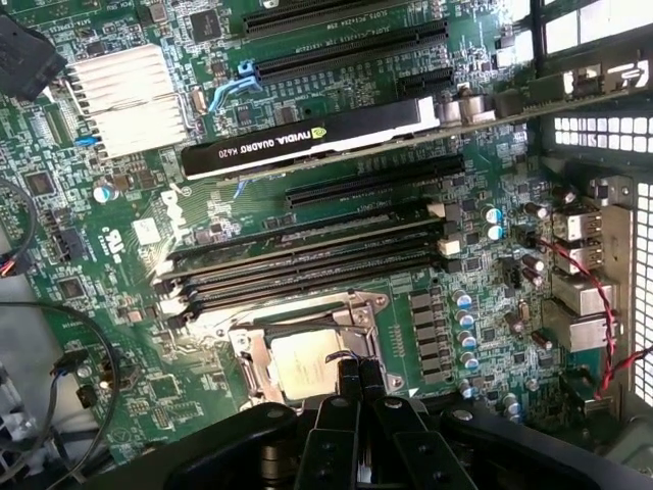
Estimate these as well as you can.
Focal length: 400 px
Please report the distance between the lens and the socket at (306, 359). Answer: ~23.0 centimeters
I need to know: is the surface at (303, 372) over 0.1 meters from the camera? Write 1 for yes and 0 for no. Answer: 1
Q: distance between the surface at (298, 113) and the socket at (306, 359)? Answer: ~13.4 centimeters
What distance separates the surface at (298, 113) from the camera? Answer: ~19.6 centimeters
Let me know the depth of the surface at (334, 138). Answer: ~13.2 centimeters
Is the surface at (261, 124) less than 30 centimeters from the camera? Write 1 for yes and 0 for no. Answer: 1
